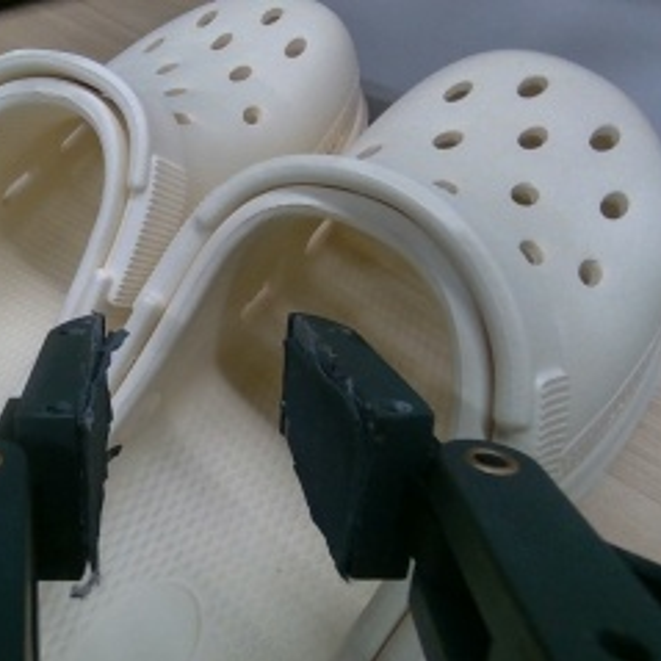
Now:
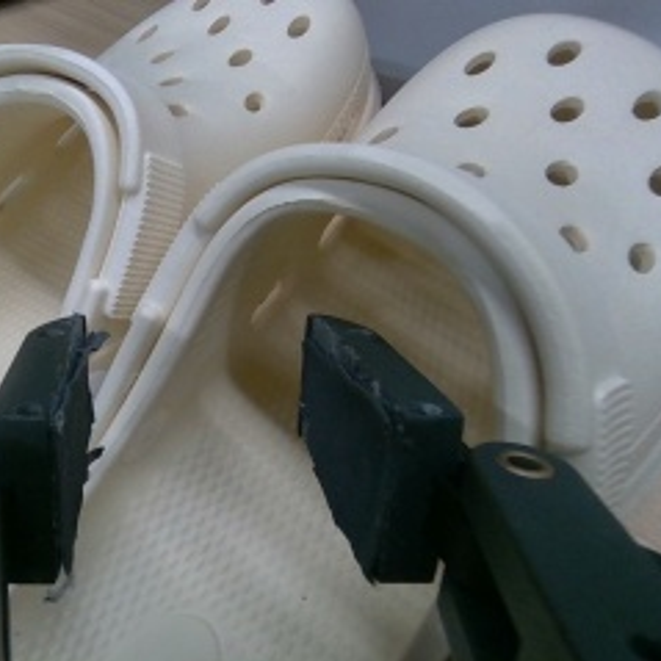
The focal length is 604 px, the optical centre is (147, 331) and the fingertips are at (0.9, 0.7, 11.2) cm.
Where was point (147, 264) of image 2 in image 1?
[149, 257]
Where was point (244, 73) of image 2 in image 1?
[243, 87]
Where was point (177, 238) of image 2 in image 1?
[177, 234]
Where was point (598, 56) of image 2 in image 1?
[562, 91]
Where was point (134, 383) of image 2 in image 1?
[133, 364]
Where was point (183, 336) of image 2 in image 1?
[180, 322]
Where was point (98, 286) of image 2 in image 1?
[103, 275]
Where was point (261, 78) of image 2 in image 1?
[259, 93]
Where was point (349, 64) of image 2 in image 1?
[341, 85]
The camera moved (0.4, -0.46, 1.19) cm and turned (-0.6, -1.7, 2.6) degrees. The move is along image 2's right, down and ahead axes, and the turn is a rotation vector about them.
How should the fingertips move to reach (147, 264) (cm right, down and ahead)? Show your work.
In image 1: (149, 257)
Lens distortion: small
Without the rotation = (149, 257) rotated by (0.6, 1.7, -2.6) degrees = (163, 250)
Disparity in x = 163 - 147 = 16 px
Pixels from centre = 163 - 147 = 16 px
Depth = (focal length × move right - pixels from centre × move ahead) / disparity = (604 × 0.4 - 16 × 1.19) / 16 = (241.6 - 19.04) / 16 = 222.56 / 16 = 13.9 cm
Right of the camera = (x - centre x) × depth / focal length = (147 - 147) × 13.9 / 604 = 0.0 cm
Down from the camera = (y - centre y) × depth / focal length = (264 - 331) × 13.9 / 604 = -1.5 cm
Offset = (right, down, depth) - fingertips = (0.0, -1.5, 13.9) - (0.9, 0.7, 11.2) = (-0.9, -2.2, 2.7) cm
Between the fingers? no
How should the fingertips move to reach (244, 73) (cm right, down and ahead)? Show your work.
In image 1: (243, 87)
Lens distortion: small
Without the rotation = (243, 87) rotated by (0.6, 1.7, -2.6) degrees = (250, 74)
Disparity in x = 250 - 244 = 6 px, too small to triangulate
Depth by eye ≈ 17.9 cm
Right of the camera = (x - centre x) × depth / focal length = (244 - 147) × 17.9 / 604 = 2.9 cm
Down from the camera = (y - centre y) × depth / focal length = (73 - 331) × 17.9 / 604 = -7.6 cm
Offset = (right, down, depth) - fingertips = (2.9, -7.6, 17.9) - (0.9, 0.7, 11.2) = (2.0, -8.3, 6.7) cm
Between the fingers? no
